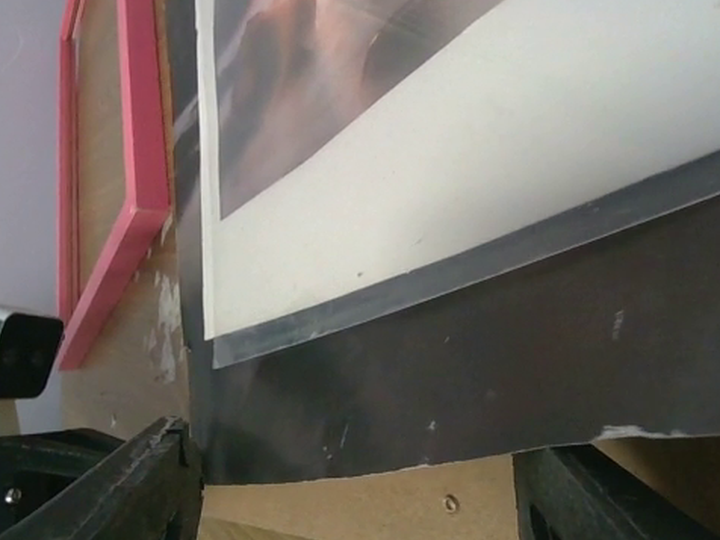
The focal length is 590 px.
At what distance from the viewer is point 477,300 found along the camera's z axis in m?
0.12

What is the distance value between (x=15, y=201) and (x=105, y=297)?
1.156 ft

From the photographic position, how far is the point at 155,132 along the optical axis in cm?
36.2

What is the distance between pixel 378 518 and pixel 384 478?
0.01m

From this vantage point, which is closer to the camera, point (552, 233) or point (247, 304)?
point (552, 233)

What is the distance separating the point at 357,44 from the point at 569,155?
0.09m

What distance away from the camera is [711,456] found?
92 millimetres

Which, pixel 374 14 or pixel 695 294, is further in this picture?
pixel 374 14

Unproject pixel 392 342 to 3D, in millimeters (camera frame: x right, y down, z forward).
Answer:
(8, 18, 146)

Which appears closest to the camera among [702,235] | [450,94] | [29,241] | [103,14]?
[702,235]

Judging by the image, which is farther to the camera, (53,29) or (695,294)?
(53,29)

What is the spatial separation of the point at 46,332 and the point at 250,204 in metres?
0.15

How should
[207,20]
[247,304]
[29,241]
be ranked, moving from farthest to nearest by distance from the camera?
[29,241]
[207,20]
[247,304]

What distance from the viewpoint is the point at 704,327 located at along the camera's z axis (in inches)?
3.32

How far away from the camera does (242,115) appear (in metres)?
0.24

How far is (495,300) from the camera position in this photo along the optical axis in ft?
0.39

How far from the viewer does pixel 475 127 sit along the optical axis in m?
0.13

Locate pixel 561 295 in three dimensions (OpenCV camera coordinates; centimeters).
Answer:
(3.6, 0.4, 10.5)

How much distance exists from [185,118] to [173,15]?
0.249 feet

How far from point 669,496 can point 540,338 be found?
0.03 metres

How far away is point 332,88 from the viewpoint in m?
0.18

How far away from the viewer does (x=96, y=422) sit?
0.51m

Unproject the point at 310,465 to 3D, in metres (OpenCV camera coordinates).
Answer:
(-0.015, 0.058, 0.177)
